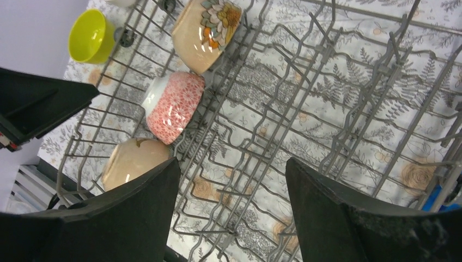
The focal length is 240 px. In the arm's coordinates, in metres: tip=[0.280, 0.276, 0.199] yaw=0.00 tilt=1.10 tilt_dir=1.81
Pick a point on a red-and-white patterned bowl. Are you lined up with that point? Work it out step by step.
Red-and-white patterned bowl: at (175, 90)
Spot straight below the gripper: (292, 168)
Error right in the image ≈ -0.128 m
Error up in the image ≈ 0.101 m
Image right, in the arm's axes = (cos(yaw), sin(yaw)) = (cos(0.00), sin(0.00)) = (1.000, 0.000)
Image up, in the arm's axes = (-sin(yaw), cos(yaw)) = (0.000, 1.000)
Move = error right × image right + error up × image up = -0.128 × (1.000, 0.000) + 0.101 × (0.000, 1.000) = (-0.128, 0.101) m
New position = tip + move = (0.280, 0.276) + (-0.128, 0.101) = (0.152, 0.377) m
Distance to move = √((-0.128)² + 0.101²) = 0.163 m
Lined up (within 0.02 m)? 0.163 ≥ 0.02, so no
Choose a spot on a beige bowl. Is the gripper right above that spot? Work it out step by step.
Beige bowl: at (209, 19)
Spot straight below the gripper: (292, 168)
Error right in the image ≈ -0.074 m
Error up in the image ≈ 0.182 m
Image right, in the arm's axes = (cos(yaw), sin(yaw)) = (cos(0.00), sin(0.00)) = (1.000, 0.000)
Image up, in the arm's axes = (-sin(yaw), cos(yaw)) = (0.000, 1.000)
Move = error right × image right + error up × image up = -0.074 × (1.000, 0.000) + 0.182 × (0.000, 1.000) = (-0.074, 0.182) m
New position = tip + move = (0.280, 0.276) + (-0.074, 0.182) = (0.206, 0.458) m
Distance to move = √((-0.074)² + 0.182²) = 0.196 m
Lined up (within 0.02 m)? 0.196 ≥ 0.02, so no
